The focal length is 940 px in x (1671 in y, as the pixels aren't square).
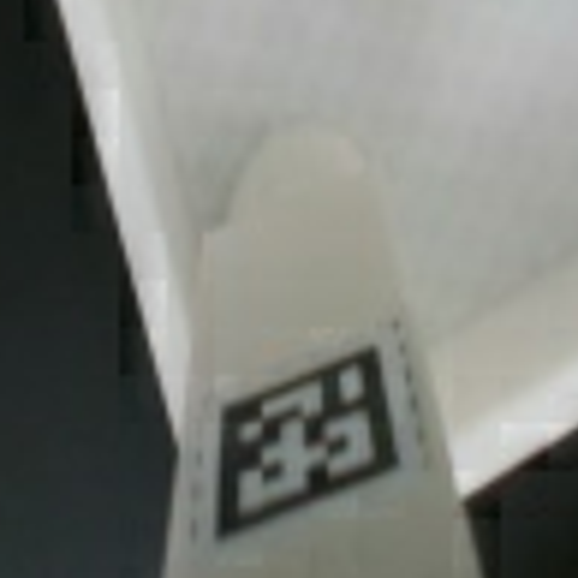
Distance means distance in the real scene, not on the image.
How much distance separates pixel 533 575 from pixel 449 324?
0.037 metres

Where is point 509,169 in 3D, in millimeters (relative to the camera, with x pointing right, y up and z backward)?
(44, 13, -186)

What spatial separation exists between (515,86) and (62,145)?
0.090 m

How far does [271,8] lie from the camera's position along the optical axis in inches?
7.13

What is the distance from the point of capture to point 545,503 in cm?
20.0

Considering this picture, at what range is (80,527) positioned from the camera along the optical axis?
0.203 meters

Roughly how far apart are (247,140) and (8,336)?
0.055m

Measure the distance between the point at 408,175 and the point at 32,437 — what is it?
0.084 meters

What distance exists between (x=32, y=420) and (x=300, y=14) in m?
0.074

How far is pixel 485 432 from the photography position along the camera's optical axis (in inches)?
7.20

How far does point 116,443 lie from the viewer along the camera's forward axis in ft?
0.653

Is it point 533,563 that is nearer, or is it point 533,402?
point 533,402

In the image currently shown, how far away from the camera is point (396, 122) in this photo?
7.27 inches

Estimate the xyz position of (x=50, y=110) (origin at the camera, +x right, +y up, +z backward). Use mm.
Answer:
(-47, 20, -186)

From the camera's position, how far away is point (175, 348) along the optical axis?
0.178 m

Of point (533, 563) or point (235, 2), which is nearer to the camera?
point (235, 2)

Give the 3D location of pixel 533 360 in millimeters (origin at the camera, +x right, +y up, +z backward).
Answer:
(48, -8, -185)

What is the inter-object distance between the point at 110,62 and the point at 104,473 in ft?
0.179

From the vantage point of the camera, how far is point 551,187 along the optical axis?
0.187 meters

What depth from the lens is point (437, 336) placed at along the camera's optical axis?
192 mm
